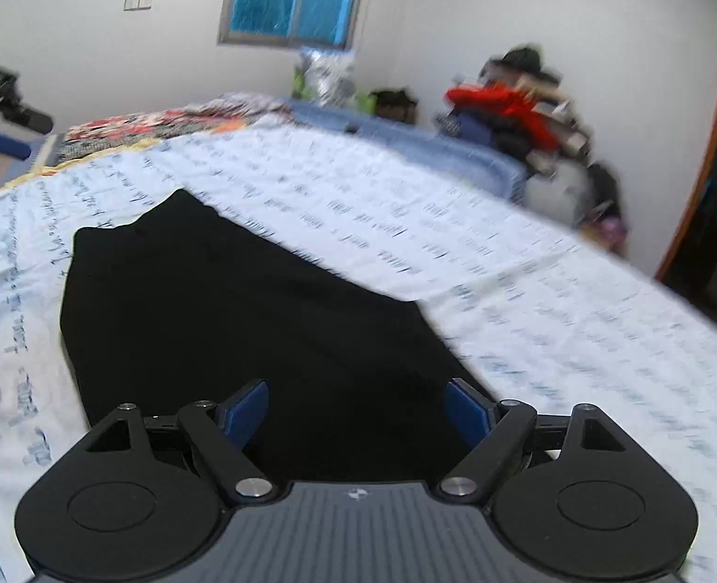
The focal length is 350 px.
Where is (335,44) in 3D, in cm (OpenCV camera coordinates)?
(-18.5, -202.8, 235.6)

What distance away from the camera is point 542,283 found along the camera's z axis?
416mm

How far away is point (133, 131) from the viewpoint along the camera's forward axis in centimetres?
97.9

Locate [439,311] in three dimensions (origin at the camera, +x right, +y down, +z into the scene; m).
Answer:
(0.077, 0.019, 0.329)

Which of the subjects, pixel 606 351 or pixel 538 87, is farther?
pixel 538 87

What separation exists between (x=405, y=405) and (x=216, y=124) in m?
1.22

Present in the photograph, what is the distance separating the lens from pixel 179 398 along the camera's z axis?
17.0cm

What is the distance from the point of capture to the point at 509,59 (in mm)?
1655

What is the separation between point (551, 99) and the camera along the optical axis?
5.318 ft

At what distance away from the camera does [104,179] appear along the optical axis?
0.52m

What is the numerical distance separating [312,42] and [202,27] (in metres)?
0.91

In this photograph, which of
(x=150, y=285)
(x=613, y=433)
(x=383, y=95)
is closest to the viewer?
(x=613, y=433)

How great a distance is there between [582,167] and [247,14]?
239.2 centimetres

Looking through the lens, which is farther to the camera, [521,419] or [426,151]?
[426,151]

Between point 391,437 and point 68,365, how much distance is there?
0.21m

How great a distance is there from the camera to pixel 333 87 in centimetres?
218.1

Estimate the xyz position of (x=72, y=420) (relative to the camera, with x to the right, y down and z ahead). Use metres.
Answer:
(-0.164, 0.071, 0.140)

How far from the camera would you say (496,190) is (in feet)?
3.25

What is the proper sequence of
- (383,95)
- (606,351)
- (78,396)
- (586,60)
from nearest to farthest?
(78,396) < (606,351) < (586,60) < (383,95)

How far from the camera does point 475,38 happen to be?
6.921 ft

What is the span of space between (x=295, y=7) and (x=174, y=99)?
1.14m

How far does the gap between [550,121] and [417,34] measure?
159.7 centimetres

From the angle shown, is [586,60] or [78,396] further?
[586,60]
